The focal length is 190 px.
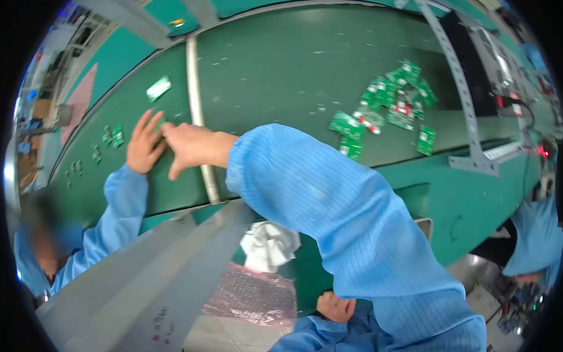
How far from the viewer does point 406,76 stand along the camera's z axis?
0.934 feet

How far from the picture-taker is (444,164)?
297 millimetres

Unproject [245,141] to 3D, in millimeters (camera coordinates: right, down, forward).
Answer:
(-40, -38, 199)

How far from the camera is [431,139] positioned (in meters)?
0.30

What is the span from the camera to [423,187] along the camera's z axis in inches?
12.21

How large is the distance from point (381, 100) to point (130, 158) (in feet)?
1.75

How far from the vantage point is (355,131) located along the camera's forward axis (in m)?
0.31

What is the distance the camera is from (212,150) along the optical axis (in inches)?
8.86

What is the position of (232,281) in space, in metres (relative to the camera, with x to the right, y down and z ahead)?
(-0.117, 0.244, 0.368)

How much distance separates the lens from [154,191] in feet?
1.15

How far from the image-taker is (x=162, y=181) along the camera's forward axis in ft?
1.17

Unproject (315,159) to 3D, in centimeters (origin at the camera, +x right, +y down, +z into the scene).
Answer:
(3.6, -1.7, 19.4)

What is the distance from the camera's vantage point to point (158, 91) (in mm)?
324

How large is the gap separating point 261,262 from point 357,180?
0.23 m
